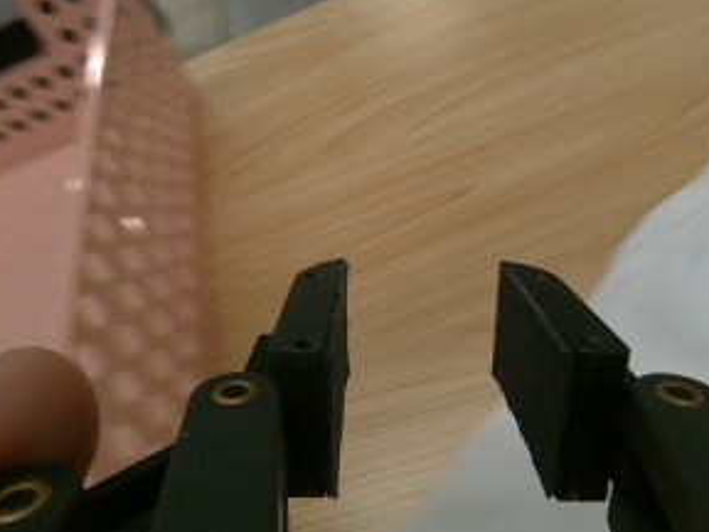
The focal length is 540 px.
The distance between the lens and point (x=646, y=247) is 173 millimetres.
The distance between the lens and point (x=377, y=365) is 182 millimetres.
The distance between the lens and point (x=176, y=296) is 190 millimetres.
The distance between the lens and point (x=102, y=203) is 164 millimetres.
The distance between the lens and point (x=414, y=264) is 199 millimetres.
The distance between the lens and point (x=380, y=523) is 153 millimetres.
